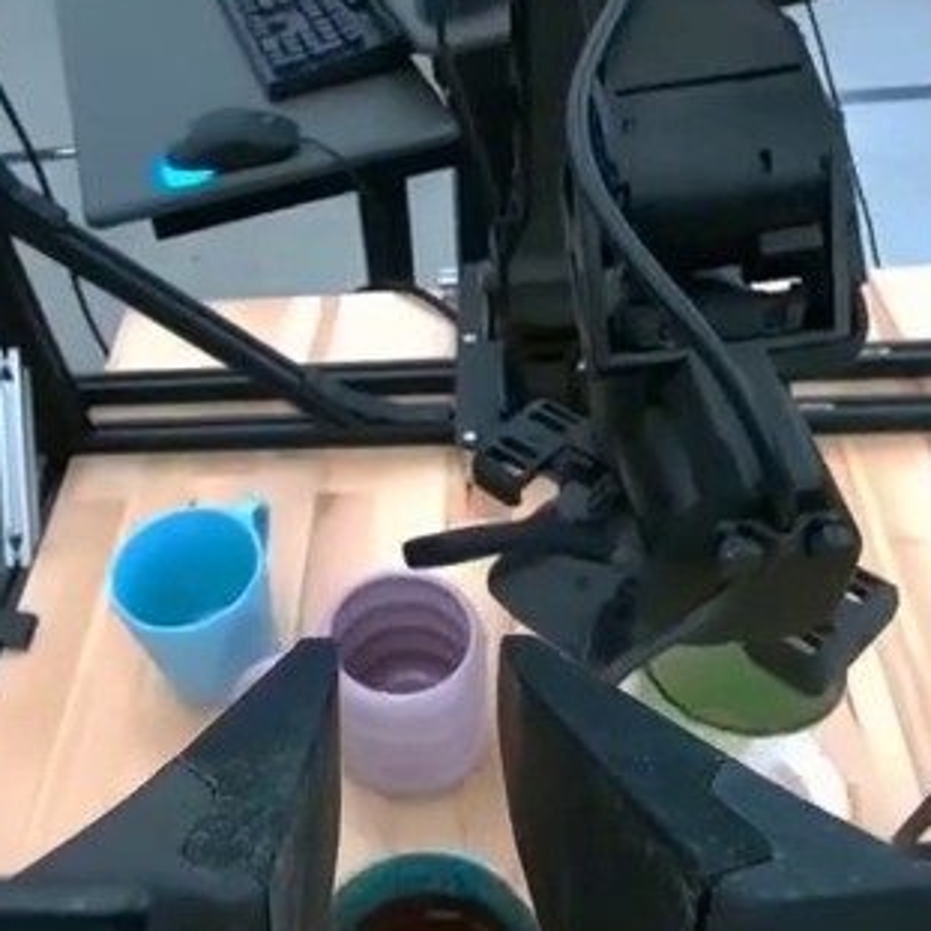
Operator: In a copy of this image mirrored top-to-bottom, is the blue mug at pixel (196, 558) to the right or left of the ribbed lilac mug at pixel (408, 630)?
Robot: left
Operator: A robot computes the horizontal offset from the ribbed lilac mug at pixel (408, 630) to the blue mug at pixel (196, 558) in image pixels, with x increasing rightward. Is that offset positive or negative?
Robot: negative
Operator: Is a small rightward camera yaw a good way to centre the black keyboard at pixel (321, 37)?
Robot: no
